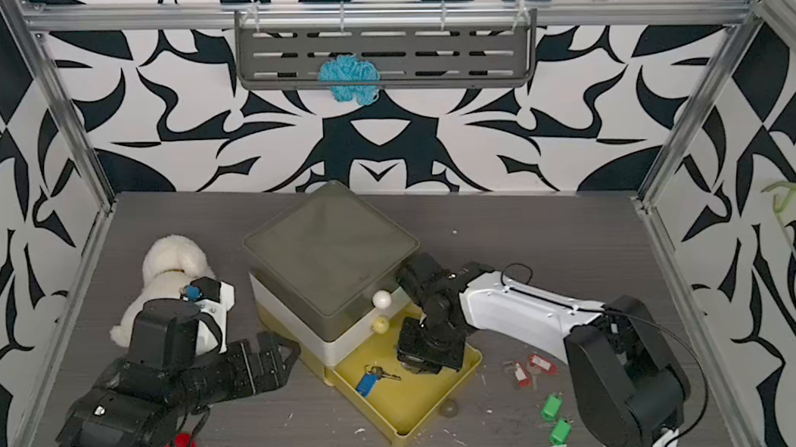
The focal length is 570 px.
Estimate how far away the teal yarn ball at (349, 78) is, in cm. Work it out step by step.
Real size ≈ 10.7 cm
Edge pixels: (316, 78), (382, 78)
Size in pixels = 382 - 316 = 66 px
Depth = focal length × real size / size in pixels = 570 × 10.7 / 66 = 92.4 cm
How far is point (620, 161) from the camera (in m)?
1.20
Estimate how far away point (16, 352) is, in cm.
95.9
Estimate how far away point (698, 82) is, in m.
1.06
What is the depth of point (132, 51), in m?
1.01
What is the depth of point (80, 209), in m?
1.25
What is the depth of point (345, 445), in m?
0.89
